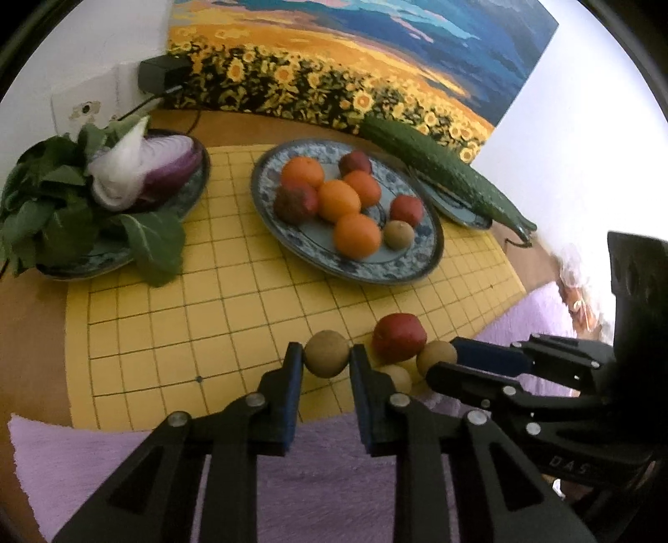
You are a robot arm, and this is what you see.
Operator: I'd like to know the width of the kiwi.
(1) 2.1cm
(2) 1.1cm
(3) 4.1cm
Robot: (1)
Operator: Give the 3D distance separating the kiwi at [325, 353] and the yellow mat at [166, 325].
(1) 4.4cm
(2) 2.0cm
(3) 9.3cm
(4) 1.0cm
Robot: (3)
